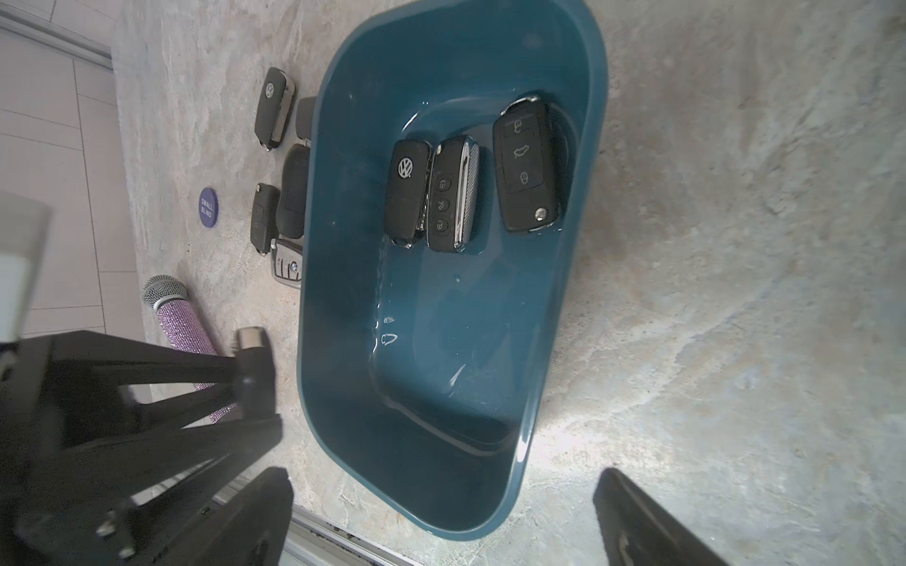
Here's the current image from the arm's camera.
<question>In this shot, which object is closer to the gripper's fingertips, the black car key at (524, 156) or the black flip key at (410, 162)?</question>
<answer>The black car key.</answer>
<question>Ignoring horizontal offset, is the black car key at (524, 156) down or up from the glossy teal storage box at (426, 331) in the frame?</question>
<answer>Up.</answer>
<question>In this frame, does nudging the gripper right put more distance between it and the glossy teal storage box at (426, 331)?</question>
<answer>Yes.</answer>
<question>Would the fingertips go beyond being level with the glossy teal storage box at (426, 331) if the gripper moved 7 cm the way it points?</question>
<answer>No.</answer>
